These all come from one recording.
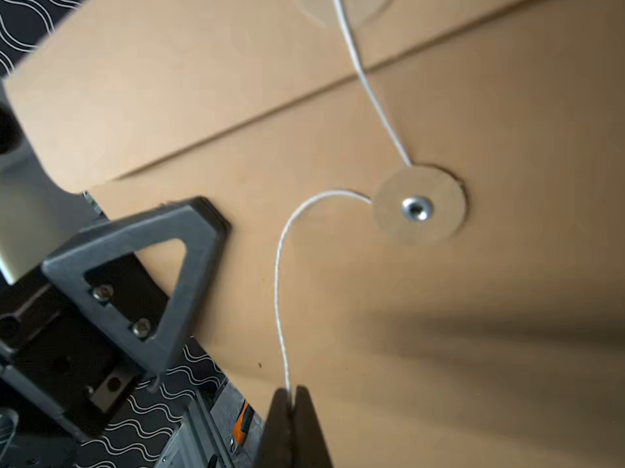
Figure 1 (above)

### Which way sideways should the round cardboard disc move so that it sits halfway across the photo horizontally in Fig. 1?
left

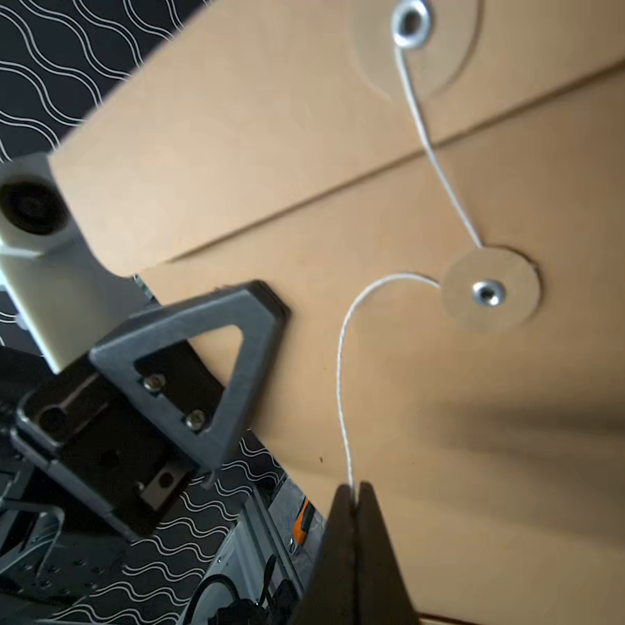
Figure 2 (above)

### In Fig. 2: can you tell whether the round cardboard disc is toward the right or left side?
right

